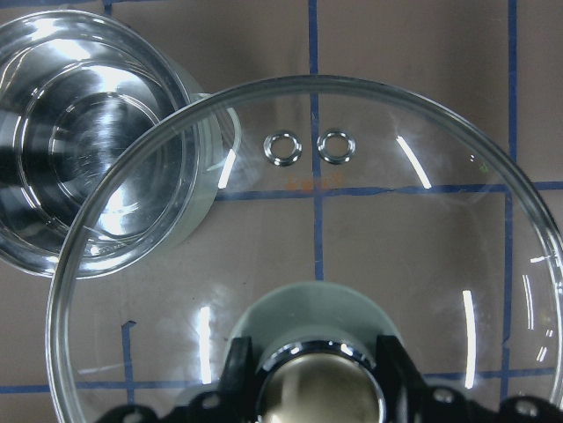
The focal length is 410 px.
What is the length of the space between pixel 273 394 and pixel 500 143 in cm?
46.6

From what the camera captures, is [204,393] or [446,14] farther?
[446,14]

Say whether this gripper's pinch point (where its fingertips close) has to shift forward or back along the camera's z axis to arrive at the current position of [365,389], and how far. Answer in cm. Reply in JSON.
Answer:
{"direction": "back", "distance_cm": 3.6}

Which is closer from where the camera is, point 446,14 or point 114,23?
point 114,23

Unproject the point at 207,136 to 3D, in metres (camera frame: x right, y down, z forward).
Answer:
(-0.073, -0.067, 0.374)

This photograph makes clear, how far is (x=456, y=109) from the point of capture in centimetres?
48.4

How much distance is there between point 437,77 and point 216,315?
38.5 centimetres

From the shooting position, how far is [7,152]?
0.416 metres

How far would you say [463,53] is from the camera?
1.568 feet

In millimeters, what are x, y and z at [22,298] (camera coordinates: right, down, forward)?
(-330, 112, 506)

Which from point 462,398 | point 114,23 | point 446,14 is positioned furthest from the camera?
point 446,14

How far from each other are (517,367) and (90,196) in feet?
1.755

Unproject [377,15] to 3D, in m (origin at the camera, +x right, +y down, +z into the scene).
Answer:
(0.106, -0.226, 0.474)

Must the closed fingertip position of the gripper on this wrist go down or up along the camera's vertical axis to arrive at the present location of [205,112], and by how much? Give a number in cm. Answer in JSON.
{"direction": "up", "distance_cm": 10.4}

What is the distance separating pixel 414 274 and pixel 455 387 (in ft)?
0.491

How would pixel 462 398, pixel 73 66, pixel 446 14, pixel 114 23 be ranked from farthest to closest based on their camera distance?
pixel 446 14 > pixel 73 66 > pixel 114 23 > pixel 462 398

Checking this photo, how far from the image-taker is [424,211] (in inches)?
18.78

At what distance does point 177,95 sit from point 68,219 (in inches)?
7.76

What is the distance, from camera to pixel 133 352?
50.3 centimetres

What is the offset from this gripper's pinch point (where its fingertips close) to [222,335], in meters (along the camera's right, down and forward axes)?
(-0.087, 0.089, 0.320)

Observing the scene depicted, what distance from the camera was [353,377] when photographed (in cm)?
12.4

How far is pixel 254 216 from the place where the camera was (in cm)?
49.2

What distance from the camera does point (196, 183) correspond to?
38.9cm

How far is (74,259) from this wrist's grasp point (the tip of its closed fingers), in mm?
117

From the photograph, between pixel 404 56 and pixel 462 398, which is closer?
pixel 462 398

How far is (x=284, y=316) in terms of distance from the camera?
0.146m

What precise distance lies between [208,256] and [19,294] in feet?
0.799
